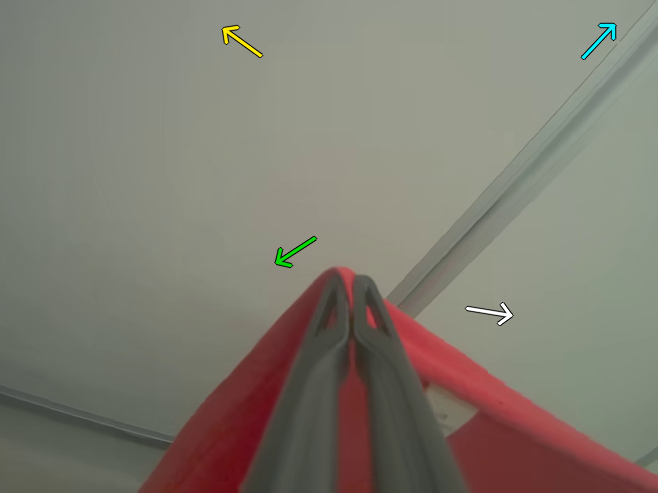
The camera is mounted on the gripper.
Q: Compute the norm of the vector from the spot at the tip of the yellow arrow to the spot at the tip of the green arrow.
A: 24.7 cm
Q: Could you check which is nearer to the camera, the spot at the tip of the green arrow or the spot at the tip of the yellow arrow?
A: the spot at the tip of the yellow arrow
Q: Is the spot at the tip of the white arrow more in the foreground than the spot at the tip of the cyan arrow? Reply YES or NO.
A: NO
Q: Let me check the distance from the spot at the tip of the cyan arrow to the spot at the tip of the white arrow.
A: 41.6 cm
